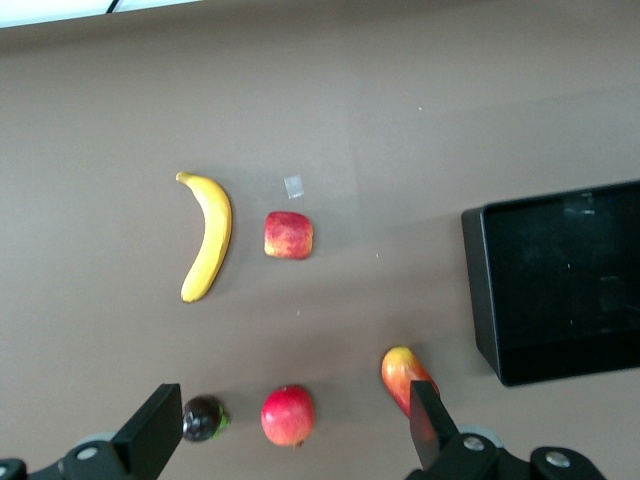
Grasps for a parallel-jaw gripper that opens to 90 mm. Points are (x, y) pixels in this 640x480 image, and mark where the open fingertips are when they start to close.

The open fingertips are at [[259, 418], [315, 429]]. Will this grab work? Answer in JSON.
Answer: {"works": true}

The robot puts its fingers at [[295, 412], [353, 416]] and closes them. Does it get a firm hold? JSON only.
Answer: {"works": false, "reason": "finger_hits_object"}

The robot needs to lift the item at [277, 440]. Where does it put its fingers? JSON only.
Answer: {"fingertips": [[257, 410], [318, 421]]}

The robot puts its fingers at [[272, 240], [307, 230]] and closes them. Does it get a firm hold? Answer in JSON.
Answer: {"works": false, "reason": "too_narrow"}

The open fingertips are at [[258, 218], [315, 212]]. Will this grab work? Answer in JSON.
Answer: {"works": false, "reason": "slips"}

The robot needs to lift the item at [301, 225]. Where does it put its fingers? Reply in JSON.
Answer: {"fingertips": [[260, 233], [319, 234]]}

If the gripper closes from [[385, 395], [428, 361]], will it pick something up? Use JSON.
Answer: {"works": true}

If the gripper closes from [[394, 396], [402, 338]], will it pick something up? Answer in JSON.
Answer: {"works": false, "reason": "finger_hits_object"}

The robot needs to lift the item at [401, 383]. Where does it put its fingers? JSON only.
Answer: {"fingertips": [[379, 387], [424, 356]]}

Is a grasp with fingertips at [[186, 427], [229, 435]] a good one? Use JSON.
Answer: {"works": true}

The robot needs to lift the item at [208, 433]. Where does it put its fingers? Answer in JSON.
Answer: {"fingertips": [[200, 391], [212, 440]]}

